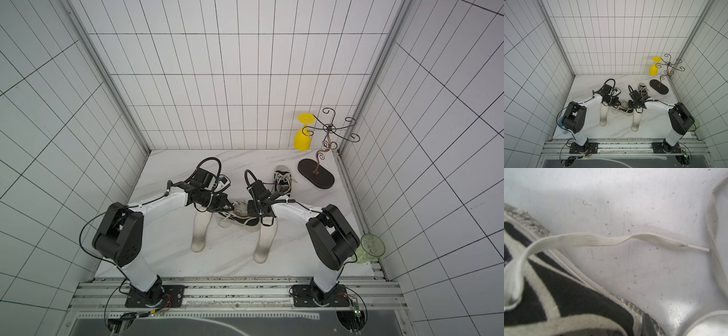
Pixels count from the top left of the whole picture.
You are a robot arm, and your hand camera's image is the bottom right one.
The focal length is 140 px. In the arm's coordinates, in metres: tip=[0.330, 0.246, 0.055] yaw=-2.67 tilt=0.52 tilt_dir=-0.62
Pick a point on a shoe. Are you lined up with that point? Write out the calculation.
Shoe: pixel (575, 295)
Spot straight below the gripper: (634, 321)
Offset right in the picture ~ -0.031 m
Offset up in the picture ~ 0.021 m
Picture right, in the arm's axes = (cos(yaw), sin(yaw)) = (cos(-2.67), sin(-2.67)) = (-0.891, -0.454)
Picture up, in the arm's axes = (-sin(yaw), cos(yaw)) = (0.454, -0.891)
Move = offset right * picture right + offset up * picture up = -0.031 * (-0.891, -0.454) + 0.021 * (0.454, -0.891) = (0.037, -0.005) m
Goal = tip + move = (0.330, 0.246) + (0.037, -0.005) = (0.367, 0.241) m
Length of the move = sqrt(0.037**2 + (-0.005)**2) = 0.037 m
Lined up (within 0.02 m)? 0.037 >= 0.02, so no
